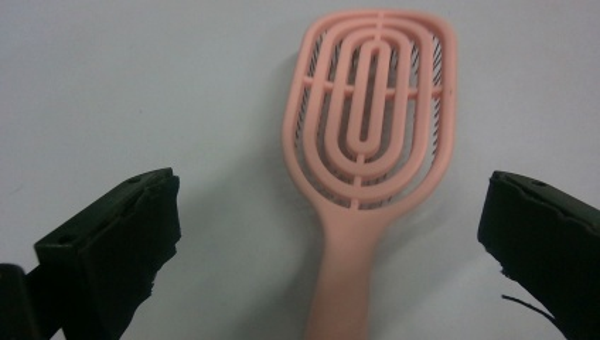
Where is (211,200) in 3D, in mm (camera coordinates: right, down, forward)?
(-47, 16, 162)

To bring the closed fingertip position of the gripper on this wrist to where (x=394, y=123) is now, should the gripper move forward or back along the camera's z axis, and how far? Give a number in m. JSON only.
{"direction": "forward", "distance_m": 0.020}

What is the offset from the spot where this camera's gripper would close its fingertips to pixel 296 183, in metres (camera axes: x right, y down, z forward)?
(-0.011, -0.002, 0.022)

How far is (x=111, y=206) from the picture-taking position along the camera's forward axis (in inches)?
2.64

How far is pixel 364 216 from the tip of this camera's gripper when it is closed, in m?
0.03

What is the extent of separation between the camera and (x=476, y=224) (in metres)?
0.15

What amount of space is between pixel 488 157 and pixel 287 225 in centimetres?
11.0

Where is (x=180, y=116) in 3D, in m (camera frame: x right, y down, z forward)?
(-0.071, -0.032, 0.181)

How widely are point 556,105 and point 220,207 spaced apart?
0.19 metres

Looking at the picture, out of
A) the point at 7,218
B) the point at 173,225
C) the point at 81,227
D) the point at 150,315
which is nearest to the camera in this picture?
the point at 81,227

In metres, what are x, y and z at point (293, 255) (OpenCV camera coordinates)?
(-0.003, 0.041, 0.150)

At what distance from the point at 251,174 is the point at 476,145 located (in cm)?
12.1

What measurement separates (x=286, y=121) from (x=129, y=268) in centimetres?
9.0

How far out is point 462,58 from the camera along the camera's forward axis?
0.18m

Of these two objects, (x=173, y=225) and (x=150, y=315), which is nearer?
(x=173, y=225)

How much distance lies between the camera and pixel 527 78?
0.17 m

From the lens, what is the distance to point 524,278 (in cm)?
7.6

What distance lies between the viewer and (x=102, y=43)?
0.673 ft

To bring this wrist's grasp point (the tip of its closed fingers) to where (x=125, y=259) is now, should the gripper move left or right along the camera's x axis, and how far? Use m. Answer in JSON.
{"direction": "left", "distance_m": 0.047}

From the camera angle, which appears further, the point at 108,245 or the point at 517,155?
the point at 517,155

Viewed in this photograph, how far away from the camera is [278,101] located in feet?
0.59

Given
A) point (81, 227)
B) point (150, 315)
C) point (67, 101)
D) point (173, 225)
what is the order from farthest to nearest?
point (67, 101)
point (150, 315)
point (173, 225)
point (81, 227)

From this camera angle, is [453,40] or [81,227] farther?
[453,40]

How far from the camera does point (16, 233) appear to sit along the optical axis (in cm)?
16.4

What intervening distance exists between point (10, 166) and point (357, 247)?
0.663 ft

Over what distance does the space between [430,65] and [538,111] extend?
0.07m

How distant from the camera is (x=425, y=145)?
0.13m
